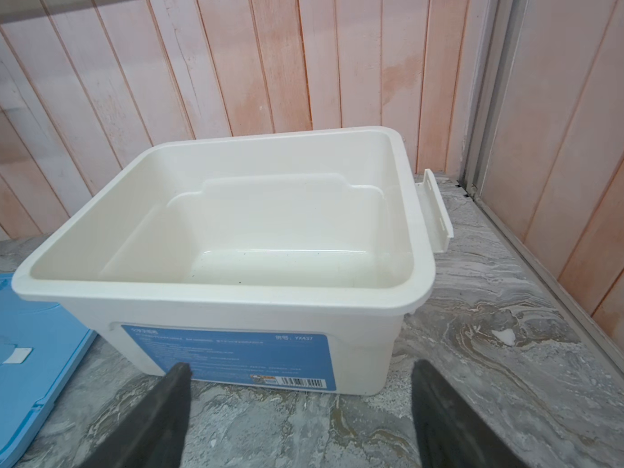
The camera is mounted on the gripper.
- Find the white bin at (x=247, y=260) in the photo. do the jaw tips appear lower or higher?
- lower
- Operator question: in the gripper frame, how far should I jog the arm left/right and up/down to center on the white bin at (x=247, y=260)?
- 7.5 cm to the left, 18.8 cm down
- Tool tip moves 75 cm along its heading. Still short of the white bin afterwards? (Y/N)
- N
